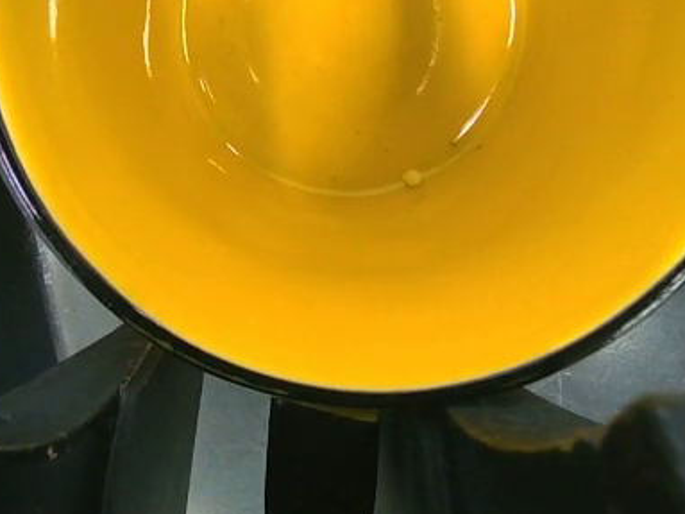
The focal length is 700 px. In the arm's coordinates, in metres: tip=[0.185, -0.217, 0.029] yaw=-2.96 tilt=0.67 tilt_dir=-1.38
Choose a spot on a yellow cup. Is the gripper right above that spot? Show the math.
Yellow cup: at (381, 83)
Spot straight below the gripper: (279, 268)
Offset right in the image ~ 0.019 m
Offset up in the image ~ 0.044 m
Image right, in the arm's axes = (cos(yaw), sin(yaw)) = (cos(-2.96), sin(-2.96)) = (-0.984, -0.181)
Image up, in the arm's axes = (-sin(yaw), cos(yaw)) = (0.181, -0.984)
Move = offset right * image right + offset up * image up = 0.019 * (-0.984, -0.181) + 0.044 * (0.181, -0.984) = (-0.011, -0.047) m
New position = tip + move = (0.185, -0.217) + (-0.011, -0.047) = (0.174, -0.264) m
Distance to move = sqrt((-0.011)**2 + (-0.047)**2) = 0.048 m
Lined up (within 0.02 m)? 0.048 >= 0.02, so no
